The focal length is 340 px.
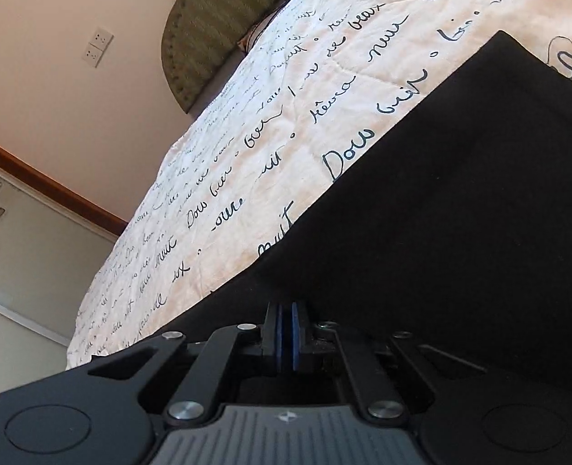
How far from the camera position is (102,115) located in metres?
1.360

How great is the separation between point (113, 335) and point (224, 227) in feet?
1.008

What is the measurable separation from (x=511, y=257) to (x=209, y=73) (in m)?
1.423

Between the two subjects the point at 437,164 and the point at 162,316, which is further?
the point at 162,316

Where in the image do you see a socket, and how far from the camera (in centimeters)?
[100,43], 115.5 centimeters

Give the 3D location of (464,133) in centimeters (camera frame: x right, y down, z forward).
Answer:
(6.6, -3.7, 11.0)

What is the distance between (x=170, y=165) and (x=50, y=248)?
1104mm

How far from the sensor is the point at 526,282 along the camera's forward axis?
0.083 metres

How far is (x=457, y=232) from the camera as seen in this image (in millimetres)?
106

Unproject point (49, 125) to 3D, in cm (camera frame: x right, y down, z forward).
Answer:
(-117.5, -53.2, 132.9)

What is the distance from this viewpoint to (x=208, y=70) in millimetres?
1276

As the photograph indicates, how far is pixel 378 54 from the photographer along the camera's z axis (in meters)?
0.188

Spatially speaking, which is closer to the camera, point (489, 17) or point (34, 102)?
point (489, 17)

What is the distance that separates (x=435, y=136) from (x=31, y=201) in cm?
187.0

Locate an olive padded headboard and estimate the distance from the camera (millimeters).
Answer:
(228,3), 1109 millimeters

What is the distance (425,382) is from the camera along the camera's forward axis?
0.062 meters

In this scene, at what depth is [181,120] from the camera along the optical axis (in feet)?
4.712

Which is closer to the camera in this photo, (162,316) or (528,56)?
(528,56)

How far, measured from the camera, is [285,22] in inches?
18.80
